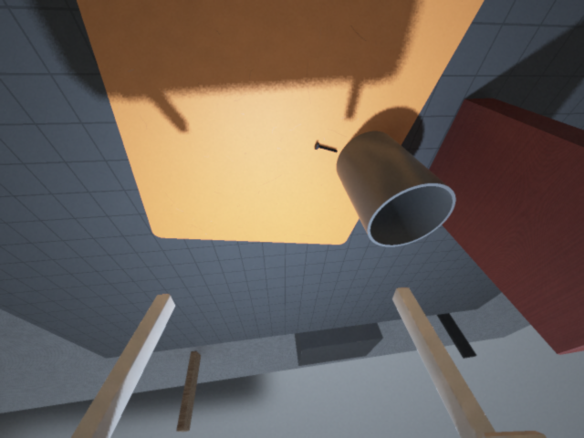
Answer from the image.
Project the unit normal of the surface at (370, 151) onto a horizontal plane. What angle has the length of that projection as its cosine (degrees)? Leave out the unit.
1
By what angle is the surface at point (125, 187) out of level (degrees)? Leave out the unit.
0
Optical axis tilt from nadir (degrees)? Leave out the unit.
44
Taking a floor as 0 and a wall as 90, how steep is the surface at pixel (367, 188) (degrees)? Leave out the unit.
89
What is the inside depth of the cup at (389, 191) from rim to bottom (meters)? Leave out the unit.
0.089
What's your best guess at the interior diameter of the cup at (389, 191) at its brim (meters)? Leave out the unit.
0.063
